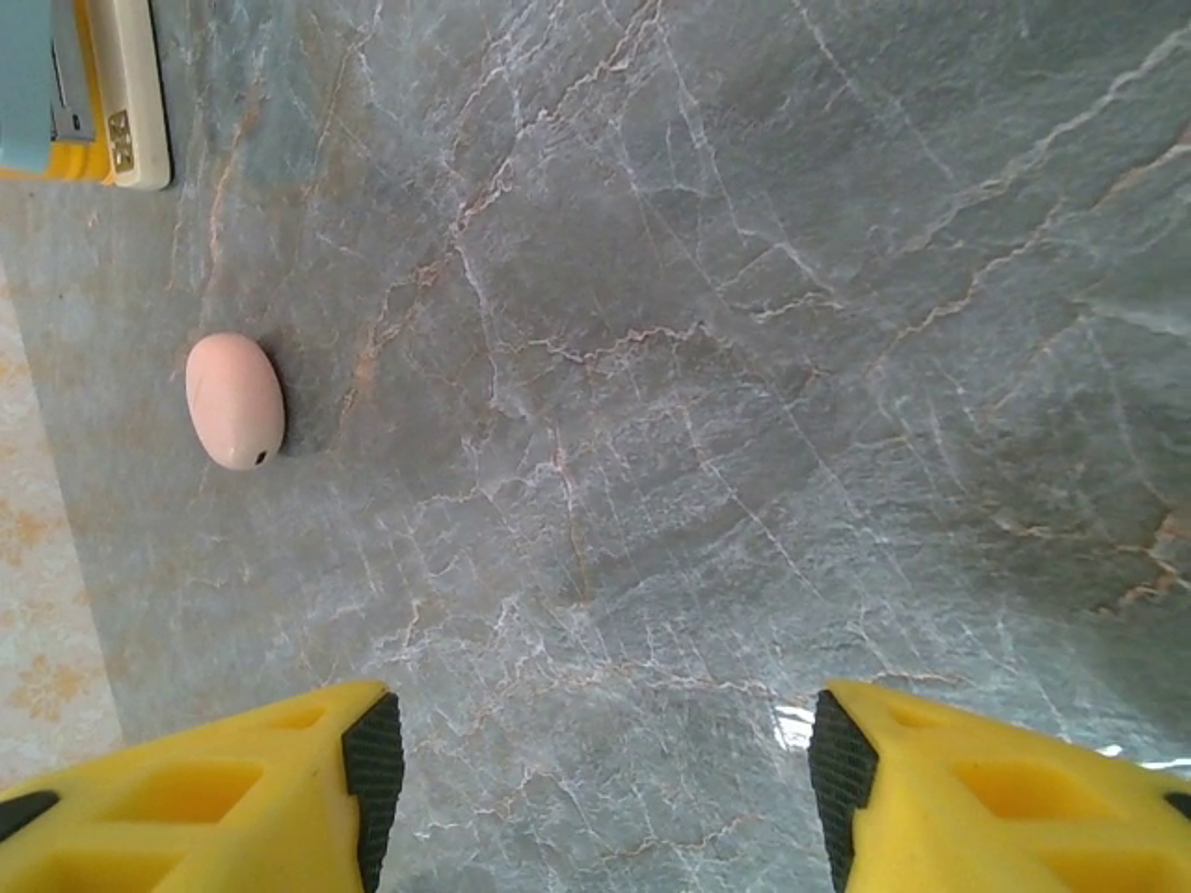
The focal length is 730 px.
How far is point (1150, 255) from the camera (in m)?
0.085
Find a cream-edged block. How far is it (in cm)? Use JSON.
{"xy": [131, 84], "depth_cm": 27.6}
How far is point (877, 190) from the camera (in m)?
0.105
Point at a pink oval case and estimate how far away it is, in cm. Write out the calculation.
Position in the image: (235, 400)
Opposite edges: (216, 333), (254, 465)
Span in pixels = sqrt((254 - 216)^2 + (465 - 333)^2) = 137 px
Physical span ≈ 4.8 cm
Distance = focal length * physical span / span in pixels = 730 * 4.8 / 137 = 25.6 cm
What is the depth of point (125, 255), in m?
0.357
